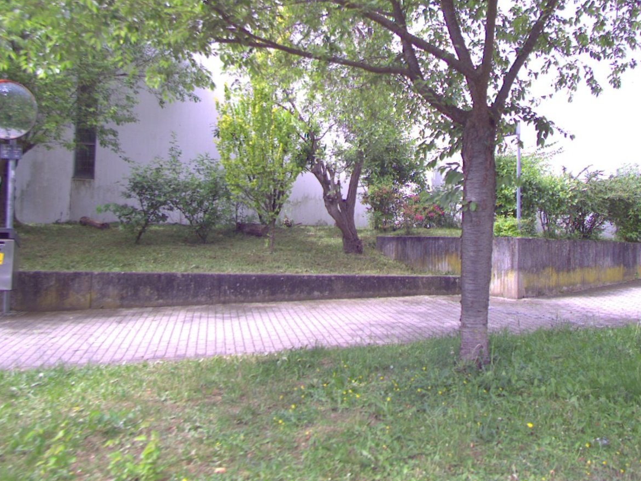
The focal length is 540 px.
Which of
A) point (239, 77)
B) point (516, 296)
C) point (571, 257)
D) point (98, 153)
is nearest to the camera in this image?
point (239, 77)

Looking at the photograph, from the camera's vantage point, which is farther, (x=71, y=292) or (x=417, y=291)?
(x=417, y=291)

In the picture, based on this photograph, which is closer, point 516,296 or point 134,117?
point 516,296

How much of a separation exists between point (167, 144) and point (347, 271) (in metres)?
8.12

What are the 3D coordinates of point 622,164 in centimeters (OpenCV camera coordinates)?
(683, -164, 1193)

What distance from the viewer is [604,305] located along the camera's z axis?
8051 mm

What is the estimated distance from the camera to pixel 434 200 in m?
5.28

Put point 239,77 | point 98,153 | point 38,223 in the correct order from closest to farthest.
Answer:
point 239,77 < point 38,223 < point 98,153

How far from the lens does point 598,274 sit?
10.6 meters

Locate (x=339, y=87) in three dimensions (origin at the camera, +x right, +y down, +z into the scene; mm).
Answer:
(288, -2176, 7878)

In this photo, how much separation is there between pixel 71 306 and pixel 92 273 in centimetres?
55

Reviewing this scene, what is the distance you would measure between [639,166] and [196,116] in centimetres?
1139

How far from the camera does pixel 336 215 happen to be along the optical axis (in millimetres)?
10734

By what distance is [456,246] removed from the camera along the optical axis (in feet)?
33.1

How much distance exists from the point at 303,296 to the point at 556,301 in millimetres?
4023

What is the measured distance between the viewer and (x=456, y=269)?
9.96 metres

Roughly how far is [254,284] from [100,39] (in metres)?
6.02

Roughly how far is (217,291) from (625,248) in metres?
8.60

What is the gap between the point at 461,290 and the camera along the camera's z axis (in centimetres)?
955

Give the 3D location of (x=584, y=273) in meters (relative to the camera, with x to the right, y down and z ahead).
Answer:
(5.07, 0.60, 10.26)

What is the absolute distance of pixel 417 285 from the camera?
30.9 ft

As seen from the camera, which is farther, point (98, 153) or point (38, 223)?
point (98, 153)

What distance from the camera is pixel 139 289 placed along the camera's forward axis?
8.57 meters
